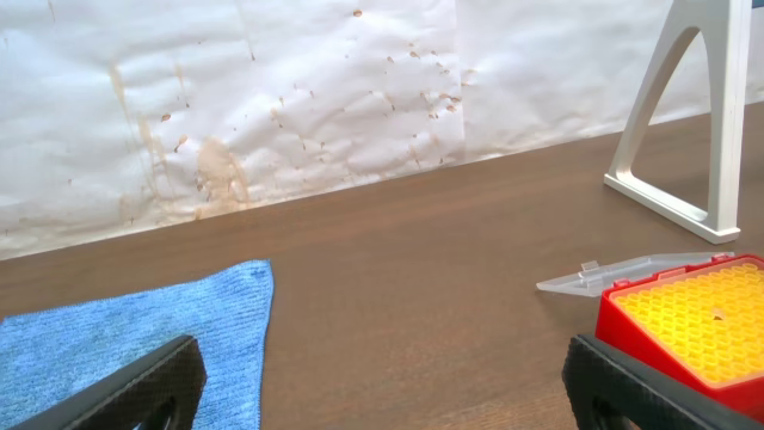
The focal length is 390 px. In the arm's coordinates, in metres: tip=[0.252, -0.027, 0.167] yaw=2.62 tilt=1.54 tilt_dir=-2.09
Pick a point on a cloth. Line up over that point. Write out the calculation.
Cloth: at (67, 344)
Where the gripper would land: below the image
Gap right in the image ≈ -0.337 m
Gap up in the image ≈ 0.181 m
Image right, in the arm's axes = (cos(yaw), sin(yaw)) = (cos(2.62), sin(2.62)) = (-0.867, 0.498)
Image up, in the arm's axes = (-sin(yaw), cos(yaw)) = (-0.498, -0.867)
Move = gap right × image right + gap up × image up = -0.337 × (-0.867, 0.498) + 0.181 × (-0.498, -0.867) = (0.202, -0.325) m
Goal = tip + move = (0.252, -0.027) + (0.202, -0.325) = (0.454, -0.352) m
Length of the move = √(0.202² + (-0.325)²) = 0.383 m
Already lined up (within 0.02 m)? 0.383 ≥ 0.02, so no
